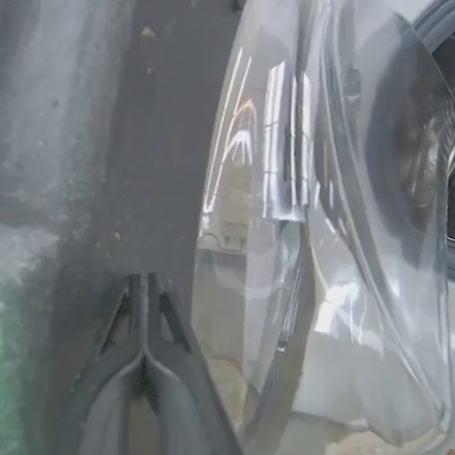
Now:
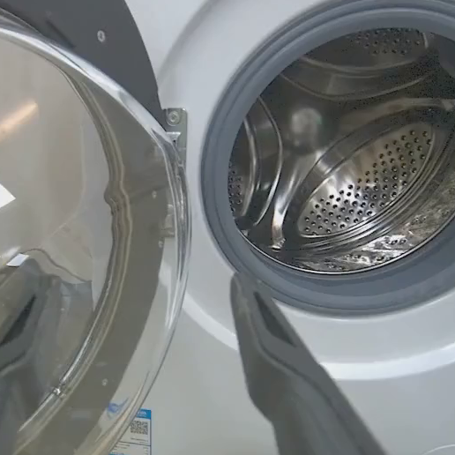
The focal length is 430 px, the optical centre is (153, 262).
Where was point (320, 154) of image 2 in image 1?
out of view
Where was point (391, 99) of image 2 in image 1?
out of view
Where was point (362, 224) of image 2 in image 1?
out of view
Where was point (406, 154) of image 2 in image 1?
out of view
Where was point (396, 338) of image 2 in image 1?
out of view
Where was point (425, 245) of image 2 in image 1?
out of view
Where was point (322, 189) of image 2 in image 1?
out of view
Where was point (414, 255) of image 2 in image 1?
out of view
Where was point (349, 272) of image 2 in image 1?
out of view
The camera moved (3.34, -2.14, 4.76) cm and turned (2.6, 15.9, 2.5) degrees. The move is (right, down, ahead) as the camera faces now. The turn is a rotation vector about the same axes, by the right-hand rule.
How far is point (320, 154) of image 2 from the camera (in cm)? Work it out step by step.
Same point in image 1: out of view, so can't triangulate
Depth by eye ≈ 79.0 cm
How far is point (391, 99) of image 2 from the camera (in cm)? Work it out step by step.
Same point in image 1: out of view, so can't triangulate
Depth by eye ≈ 72.3 cm
